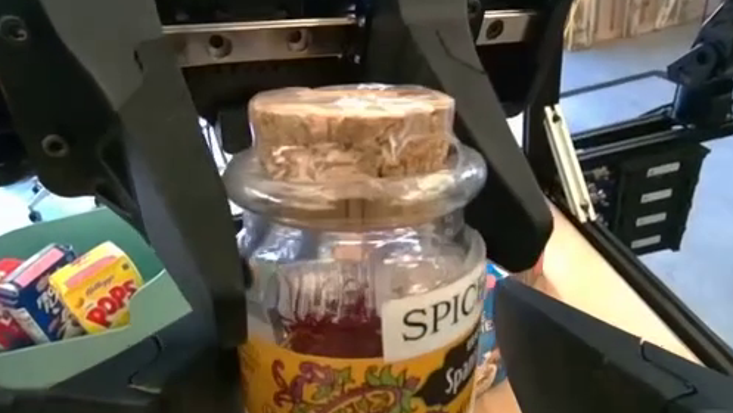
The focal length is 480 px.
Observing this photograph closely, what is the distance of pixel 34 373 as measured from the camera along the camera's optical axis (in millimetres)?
483

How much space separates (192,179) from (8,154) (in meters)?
0.078

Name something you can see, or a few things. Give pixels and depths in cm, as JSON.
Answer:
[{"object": "shoulder", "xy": [254, 247], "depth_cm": 6.6}, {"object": "cork stopper", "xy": [354, 120], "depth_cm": 5.9}]

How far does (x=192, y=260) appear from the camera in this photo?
6.1 cm

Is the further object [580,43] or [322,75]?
[580,43]

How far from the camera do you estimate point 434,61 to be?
0.095 meters

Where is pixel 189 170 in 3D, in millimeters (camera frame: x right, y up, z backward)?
(-26, 5, -67)

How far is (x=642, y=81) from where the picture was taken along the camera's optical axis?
288.5 centimetres

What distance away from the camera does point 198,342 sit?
0.233 ft

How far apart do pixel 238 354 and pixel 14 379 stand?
0.566 metres

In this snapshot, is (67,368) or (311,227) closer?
(311,227)

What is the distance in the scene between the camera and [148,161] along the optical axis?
0.221ft

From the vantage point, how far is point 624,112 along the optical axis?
262.1 cm

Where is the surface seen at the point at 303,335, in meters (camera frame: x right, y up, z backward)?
(-0.009, -0.018, -0.064)

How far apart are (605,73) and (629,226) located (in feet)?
8.563

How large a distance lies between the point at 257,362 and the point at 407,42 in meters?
0.070

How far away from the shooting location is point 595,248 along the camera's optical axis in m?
0.571

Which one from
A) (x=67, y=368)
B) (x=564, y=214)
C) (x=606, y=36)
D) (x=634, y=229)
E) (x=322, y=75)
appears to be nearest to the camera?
(x=322, y=75)
